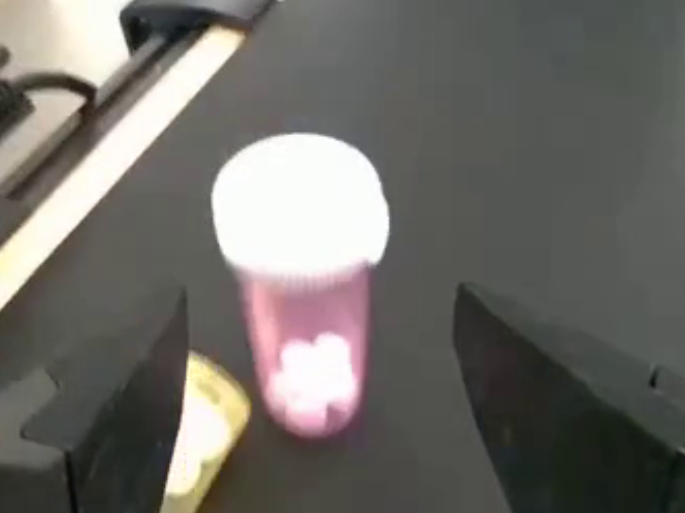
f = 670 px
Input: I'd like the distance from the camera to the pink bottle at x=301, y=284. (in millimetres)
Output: I'd say 102 millimetres.
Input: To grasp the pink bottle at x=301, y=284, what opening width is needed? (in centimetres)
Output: Approximately 2.4 centimetres.
